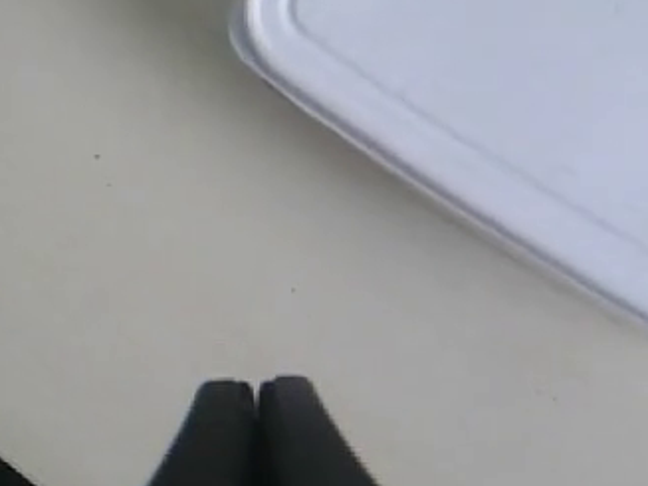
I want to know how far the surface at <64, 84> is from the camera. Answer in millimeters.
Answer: 353 millimeters.
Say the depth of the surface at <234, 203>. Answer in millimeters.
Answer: 337 millimeters.
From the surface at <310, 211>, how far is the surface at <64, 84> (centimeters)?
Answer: 10.5 centimeters.
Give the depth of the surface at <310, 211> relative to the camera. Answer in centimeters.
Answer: 33.3 centimeters.
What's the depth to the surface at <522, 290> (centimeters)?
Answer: 32.0 centimeters.
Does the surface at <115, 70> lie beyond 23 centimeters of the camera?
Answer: Yes.
